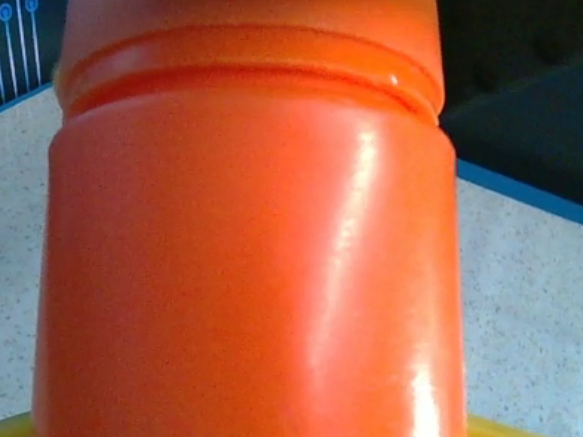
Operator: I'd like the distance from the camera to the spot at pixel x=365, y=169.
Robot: 6 cm
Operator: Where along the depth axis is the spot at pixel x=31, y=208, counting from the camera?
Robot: 47 cm
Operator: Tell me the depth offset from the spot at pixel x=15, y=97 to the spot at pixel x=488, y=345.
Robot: -16 cm
